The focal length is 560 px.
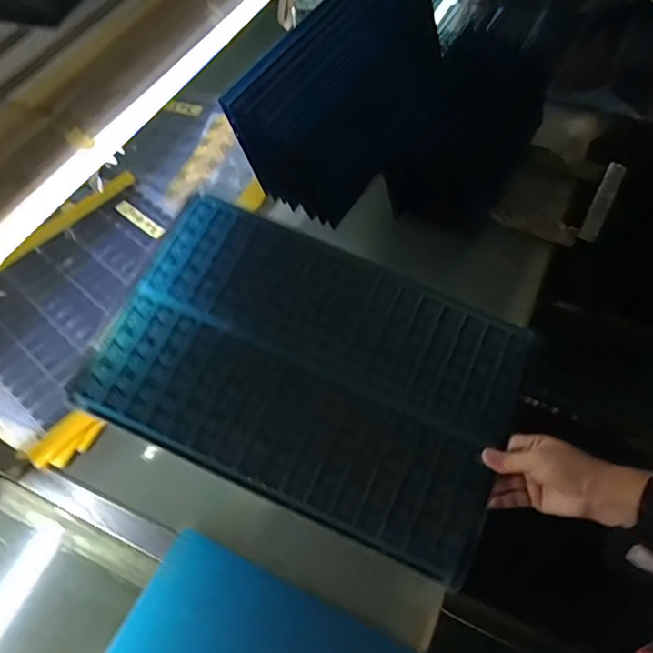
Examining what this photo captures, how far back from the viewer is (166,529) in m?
0.63

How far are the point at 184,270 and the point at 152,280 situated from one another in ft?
0.12

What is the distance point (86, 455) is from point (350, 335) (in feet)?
1.17

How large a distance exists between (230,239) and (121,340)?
0.17 metres

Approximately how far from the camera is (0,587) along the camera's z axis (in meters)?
0.60

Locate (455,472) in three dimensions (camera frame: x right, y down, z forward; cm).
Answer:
(13.3, 15.0, 57.4)

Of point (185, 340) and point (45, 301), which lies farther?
point (45, 301)

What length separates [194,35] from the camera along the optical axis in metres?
0.65

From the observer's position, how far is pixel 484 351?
2.066 feet

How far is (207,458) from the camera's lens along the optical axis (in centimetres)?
56.9

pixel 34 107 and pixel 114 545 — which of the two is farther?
pixel 114 545

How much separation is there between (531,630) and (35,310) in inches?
38.86

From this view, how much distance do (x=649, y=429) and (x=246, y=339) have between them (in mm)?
1036

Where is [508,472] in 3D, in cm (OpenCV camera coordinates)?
(18.5, 14.8, 56.7)

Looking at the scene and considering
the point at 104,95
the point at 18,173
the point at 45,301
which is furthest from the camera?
the point at 45,301

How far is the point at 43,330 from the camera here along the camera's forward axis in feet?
2.54

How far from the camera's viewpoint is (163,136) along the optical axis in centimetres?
94.9

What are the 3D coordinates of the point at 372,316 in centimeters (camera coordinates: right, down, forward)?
(5.1, -1.1, 62.2)

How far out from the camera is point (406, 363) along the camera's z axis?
2.006 feet

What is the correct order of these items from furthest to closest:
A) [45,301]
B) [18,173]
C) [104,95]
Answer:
1. [45,301]
2. [104,95]
3. [18,173]

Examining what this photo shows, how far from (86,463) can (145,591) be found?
0.17 meters

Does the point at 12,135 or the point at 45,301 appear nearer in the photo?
the point at 12,135

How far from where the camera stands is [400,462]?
0.58 m
